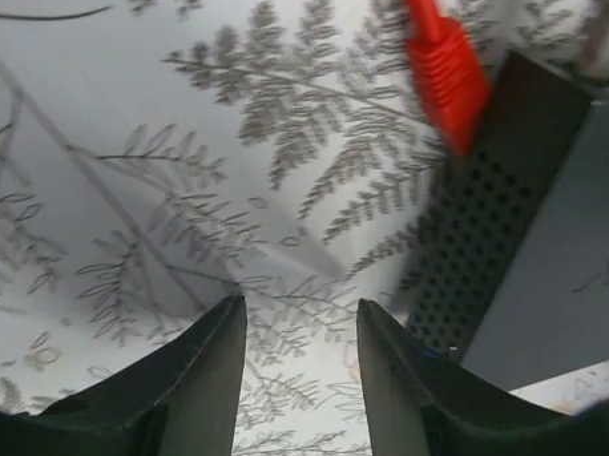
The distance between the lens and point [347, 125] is 12.2 cm.
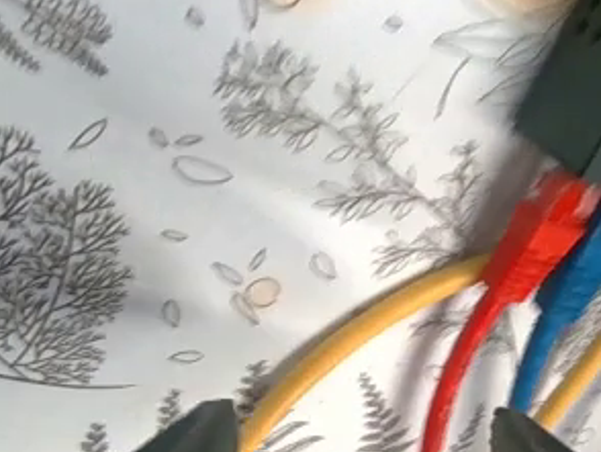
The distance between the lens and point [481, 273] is 18.2 cm.
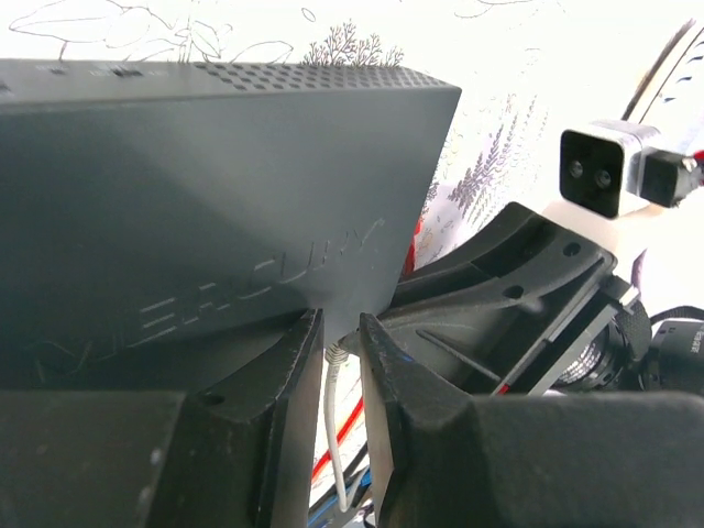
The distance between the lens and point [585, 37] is 27.1 cm.
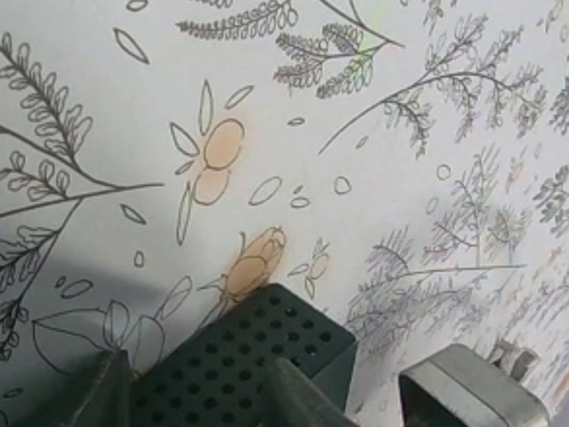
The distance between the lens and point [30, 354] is 12.6 cm.
